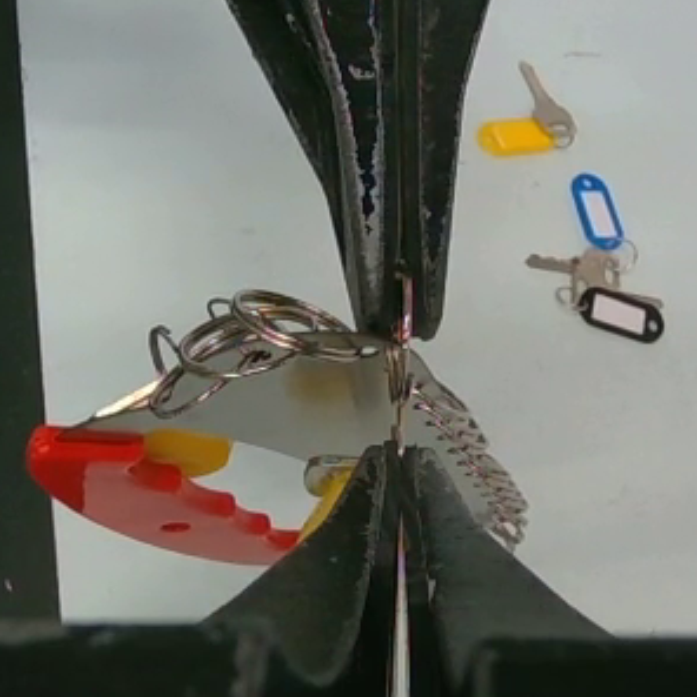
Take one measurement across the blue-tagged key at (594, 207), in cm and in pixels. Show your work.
Real size ≈ 4.6 cm
Edges: (583, 175), (611, 251)
Size in the image = sqrt((611 - 583)^2 + (251 - 175)^2) = 81 px
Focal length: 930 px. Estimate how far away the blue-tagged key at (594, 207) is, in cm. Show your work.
Depth = focal length * real size / size in the image = 930 * 4.6 / 81 = 52.8 cm
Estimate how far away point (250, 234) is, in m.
0.436
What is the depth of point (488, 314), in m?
0.457
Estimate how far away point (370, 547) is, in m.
0.099
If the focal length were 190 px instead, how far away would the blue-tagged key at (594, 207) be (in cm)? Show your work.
Depth = focal length * real size / size in the image = 190 * 4.6 / 81 = 10.8 cm
